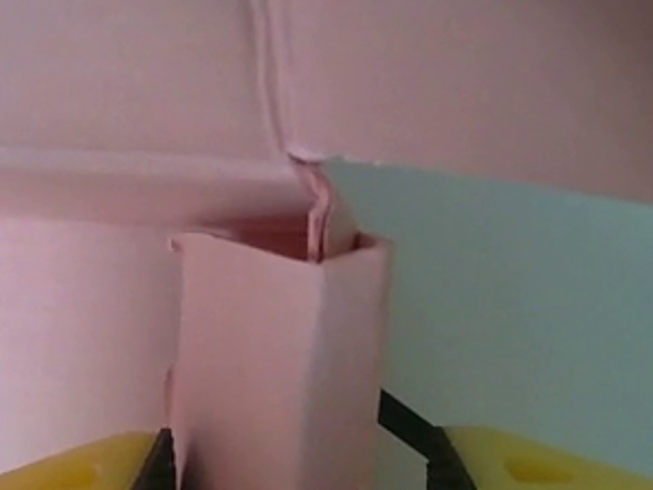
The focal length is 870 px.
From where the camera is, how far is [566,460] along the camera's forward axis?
83 mm

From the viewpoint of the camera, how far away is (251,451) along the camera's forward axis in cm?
9.2

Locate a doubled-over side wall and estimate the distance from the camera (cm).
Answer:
(280, 431), 9.0 cm

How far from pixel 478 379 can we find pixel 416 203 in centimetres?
2.5

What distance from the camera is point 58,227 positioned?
110 mm

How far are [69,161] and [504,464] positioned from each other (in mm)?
60

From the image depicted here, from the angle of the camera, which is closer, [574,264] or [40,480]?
[40,480]

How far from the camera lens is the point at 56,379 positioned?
11.2 cm

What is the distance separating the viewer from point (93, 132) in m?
0.102

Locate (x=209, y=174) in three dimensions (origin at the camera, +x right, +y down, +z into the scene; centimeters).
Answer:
(-1.4, -0.8, 10.2)

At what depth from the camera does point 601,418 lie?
119 mm

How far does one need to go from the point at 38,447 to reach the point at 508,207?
0.068 metres

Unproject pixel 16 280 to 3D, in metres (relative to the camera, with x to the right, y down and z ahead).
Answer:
(-0.040, 0.004, 0.111)

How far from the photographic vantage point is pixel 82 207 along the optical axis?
10.7cm

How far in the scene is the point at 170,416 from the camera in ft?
0.363

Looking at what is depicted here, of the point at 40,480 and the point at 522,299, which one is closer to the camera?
the point at 40,480
